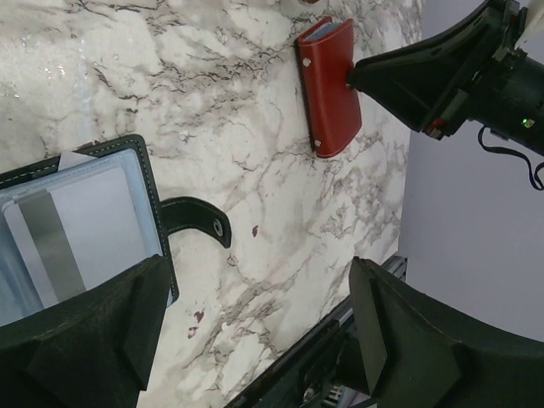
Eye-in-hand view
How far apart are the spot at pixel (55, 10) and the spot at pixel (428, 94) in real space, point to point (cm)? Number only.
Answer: 27.3
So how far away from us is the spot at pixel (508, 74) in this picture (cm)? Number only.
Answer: 28.0
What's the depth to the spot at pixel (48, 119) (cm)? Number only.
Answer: 16.5
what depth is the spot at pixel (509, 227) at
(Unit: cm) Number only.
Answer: 63.2
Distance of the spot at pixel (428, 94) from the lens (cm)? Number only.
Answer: 32.3
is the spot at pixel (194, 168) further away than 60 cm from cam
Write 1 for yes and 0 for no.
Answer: 0
